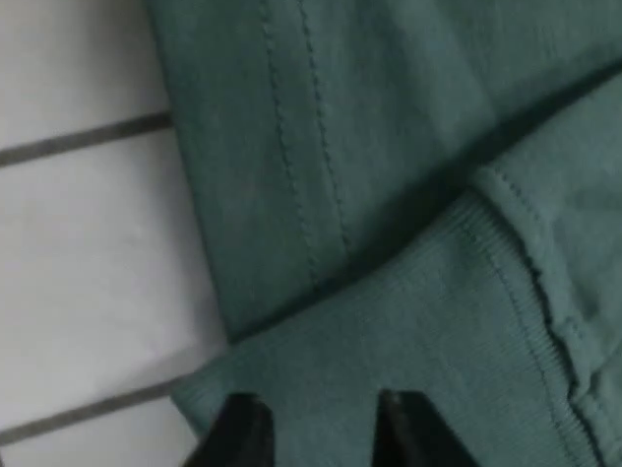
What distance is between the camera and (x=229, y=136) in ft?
0.440

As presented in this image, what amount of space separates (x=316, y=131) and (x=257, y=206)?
15 millimetres

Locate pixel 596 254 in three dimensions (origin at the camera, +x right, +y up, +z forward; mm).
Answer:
(49, -4, 153)

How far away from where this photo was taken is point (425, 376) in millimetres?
146

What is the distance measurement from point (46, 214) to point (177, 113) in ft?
0.080

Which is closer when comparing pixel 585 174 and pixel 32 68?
pixel 32 68

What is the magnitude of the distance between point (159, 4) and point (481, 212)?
0.059m

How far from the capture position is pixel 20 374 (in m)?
0.135

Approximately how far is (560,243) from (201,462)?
8.1 cm

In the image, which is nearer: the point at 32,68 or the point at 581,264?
the point at 32,68

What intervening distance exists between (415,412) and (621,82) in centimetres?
7.3

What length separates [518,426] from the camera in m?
0.155

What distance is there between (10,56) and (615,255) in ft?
0.338

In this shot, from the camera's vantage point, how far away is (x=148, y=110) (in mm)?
132

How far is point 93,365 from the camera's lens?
0.137 m

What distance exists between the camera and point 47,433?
137 millimetres

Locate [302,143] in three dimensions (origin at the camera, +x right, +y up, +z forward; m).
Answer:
(-0.001, 0.014, 0.138)

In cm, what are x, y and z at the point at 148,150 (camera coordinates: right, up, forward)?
(-2.4, 1.3, 13.3)

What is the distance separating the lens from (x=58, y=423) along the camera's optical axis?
0.137 meters

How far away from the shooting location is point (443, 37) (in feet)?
0.458
